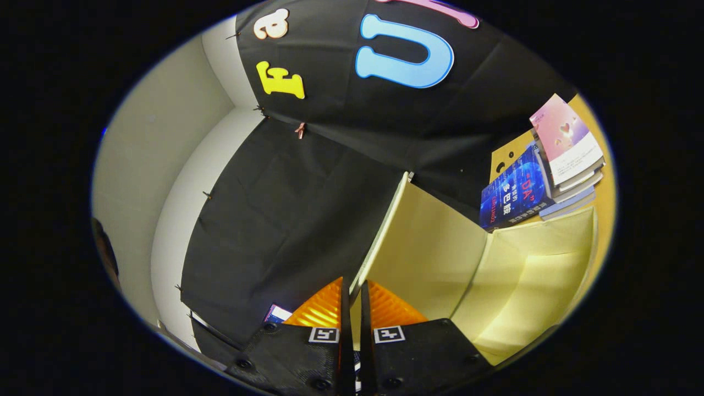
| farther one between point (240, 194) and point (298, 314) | point (240, 194) |
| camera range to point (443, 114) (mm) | 545 |
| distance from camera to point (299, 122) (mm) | 1071 |
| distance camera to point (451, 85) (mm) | 396 |
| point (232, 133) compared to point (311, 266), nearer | point (311, 266) |
